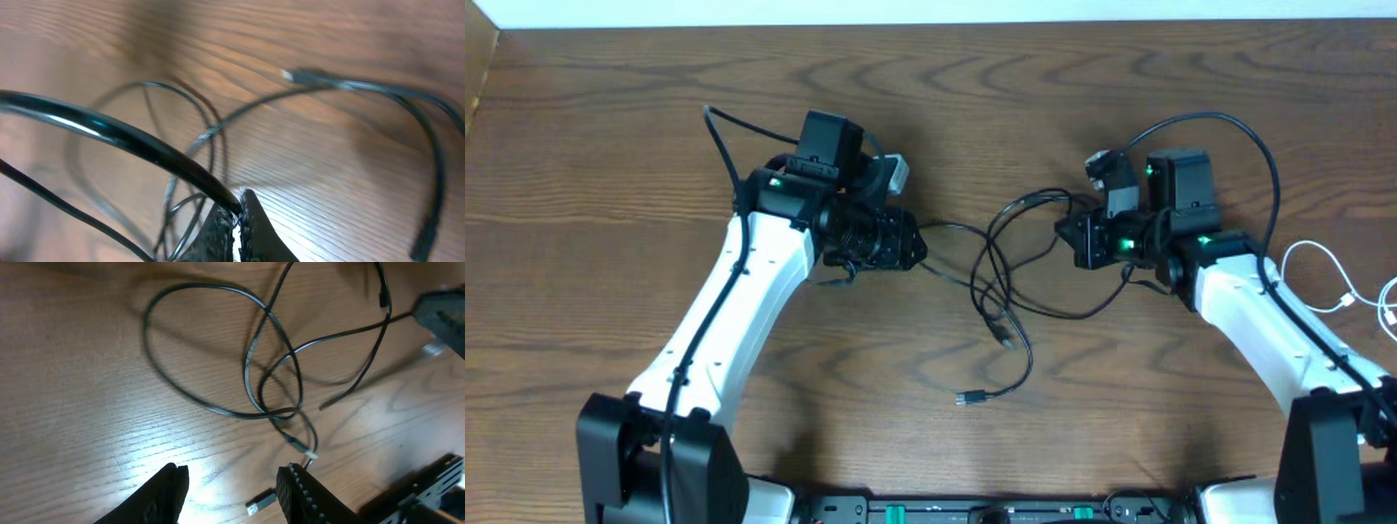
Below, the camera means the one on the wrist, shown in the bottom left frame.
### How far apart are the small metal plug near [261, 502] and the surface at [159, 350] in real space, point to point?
They're about 214 millimetres apart.

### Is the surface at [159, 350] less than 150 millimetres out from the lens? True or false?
False

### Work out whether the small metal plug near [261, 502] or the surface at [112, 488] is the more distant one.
I'd go with the small metal plug near [261, 502].

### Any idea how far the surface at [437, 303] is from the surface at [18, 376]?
~311 millimetres

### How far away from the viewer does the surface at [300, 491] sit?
Maybe 78 millimetres.

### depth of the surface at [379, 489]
The camera is 405 millimetres from the surface at [379, 489].

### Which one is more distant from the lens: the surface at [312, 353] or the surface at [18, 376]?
The surface at [312, 353] is farther.

